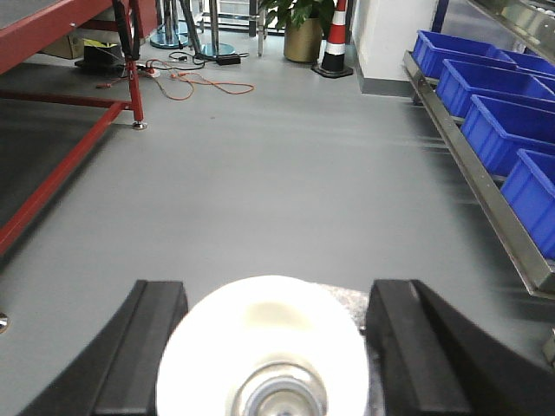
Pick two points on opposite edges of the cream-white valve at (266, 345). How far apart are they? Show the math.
True size ≈ 4.8 cm
Opposite edges: (166, 345), (364, 345)
Size in pixels = 364 - 166 = 198 px
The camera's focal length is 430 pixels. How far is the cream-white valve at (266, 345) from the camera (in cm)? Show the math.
Distance from the camera = focal length * true size / size in pixels = 430 * 4.8 / 198 = 10.4 cm
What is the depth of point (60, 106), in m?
2.492
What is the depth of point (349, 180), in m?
2.072
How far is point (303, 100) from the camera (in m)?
2.733
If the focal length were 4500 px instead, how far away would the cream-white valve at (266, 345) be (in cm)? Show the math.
Distance from the camera = focal length * true size / size in pixels = 4500 * 4.8 / 198 = 109.1 cm
